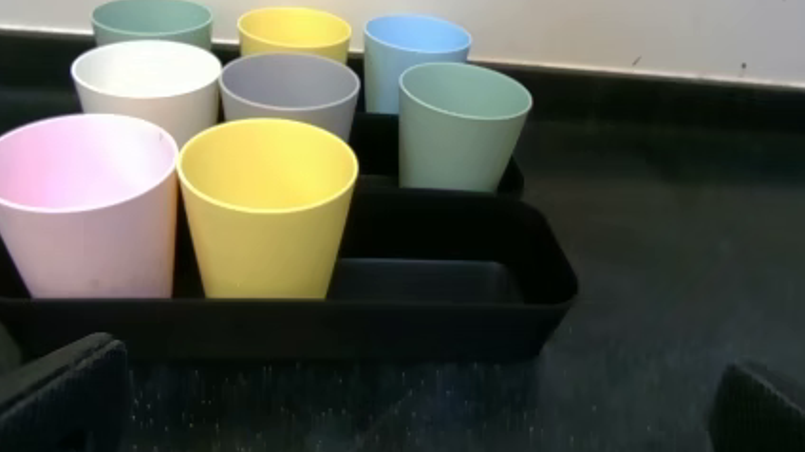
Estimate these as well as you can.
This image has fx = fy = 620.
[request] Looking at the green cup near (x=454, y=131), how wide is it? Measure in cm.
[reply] 6.4 cm
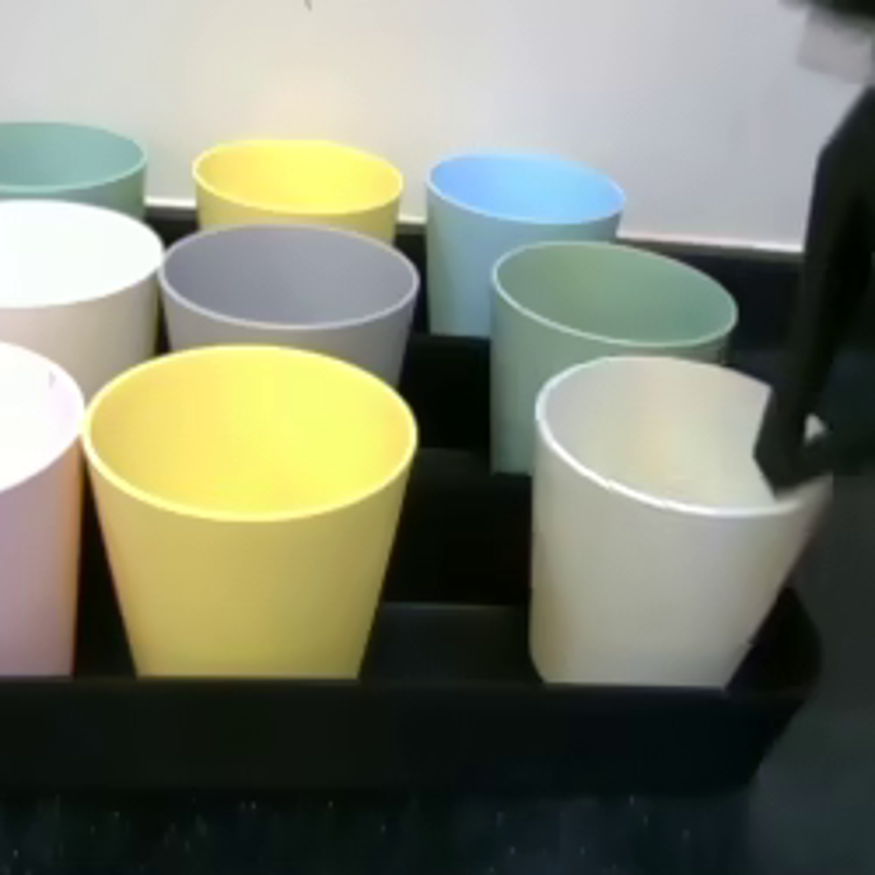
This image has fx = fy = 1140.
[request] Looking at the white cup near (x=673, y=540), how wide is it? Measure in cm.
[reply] 6.4 cm
